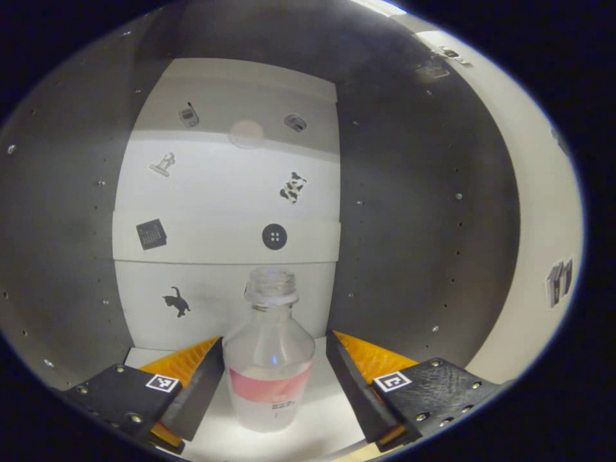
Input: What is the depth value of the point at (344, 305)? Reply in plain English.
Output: The point at (344, 305) sits 0.339 meters from the camera.
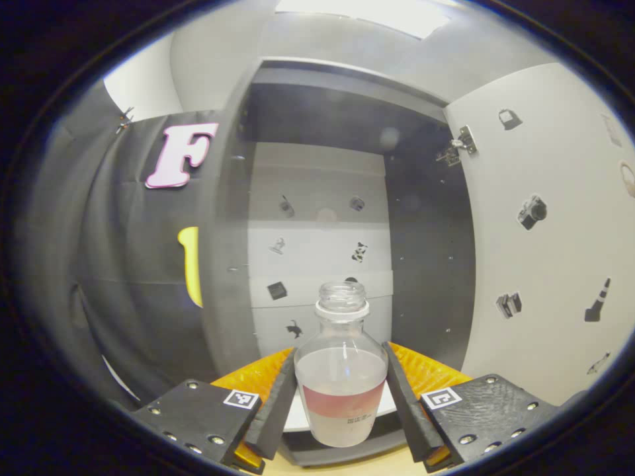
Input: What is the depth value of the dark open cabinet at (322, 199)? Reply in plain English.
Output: The dark open cabinet at (322, 199) sits 0.541 meters from the camera.
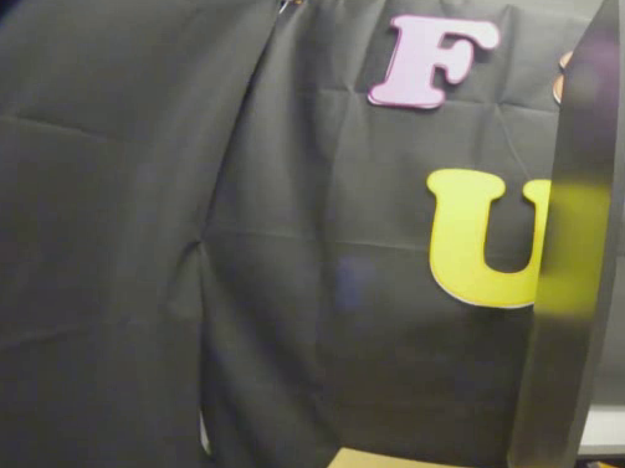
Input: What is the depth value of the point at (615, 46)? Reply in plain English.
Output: The point at (615, 46) sits 0.315 meters from the camera.
